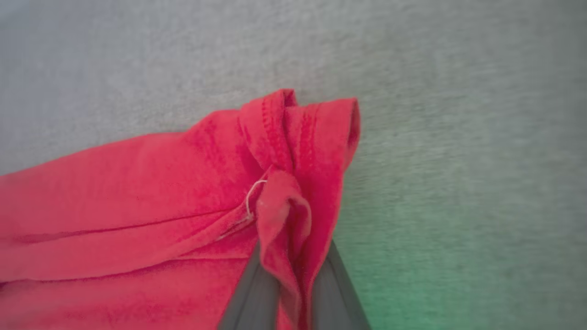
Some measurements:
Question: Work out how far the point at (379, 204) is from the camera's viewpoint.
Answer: Maybe 9.8 centimetres.

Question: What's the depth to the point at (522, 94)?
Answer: Depth: 8.9 centimetres.

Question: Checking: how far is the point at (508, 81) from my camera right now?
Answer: Somewhere near 9.0 centimetres.

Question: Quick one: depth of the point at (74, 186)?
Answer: I'd say 13.6 centimetres.

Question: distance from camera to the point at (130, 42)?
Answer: It's 14.9 centimetres away.

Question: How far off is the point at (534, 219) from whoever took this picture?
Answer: 8.3 centimetres, roughly.

